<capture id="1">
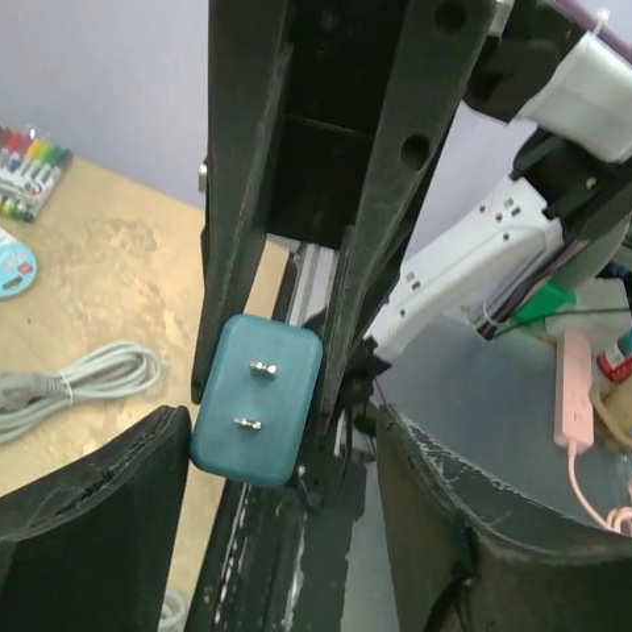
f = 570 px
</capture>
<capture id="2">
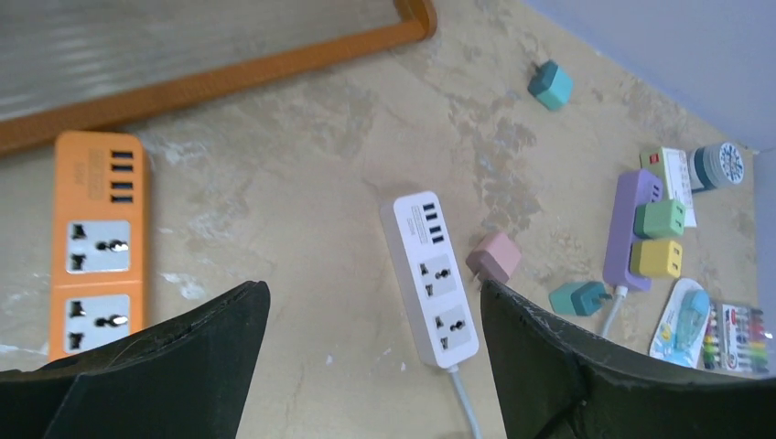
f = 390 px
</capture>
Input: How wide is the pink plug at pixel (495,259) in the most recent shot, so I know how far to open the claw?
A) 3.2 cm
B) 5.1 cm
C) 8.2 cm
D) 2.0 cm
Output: B
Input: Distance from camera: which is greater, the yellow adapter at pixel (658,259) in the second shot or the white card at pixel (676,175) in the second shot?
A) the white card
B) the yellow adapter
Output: A
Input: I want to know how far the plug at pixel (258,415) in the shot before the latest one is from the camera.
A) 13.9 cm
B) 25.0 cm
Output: A
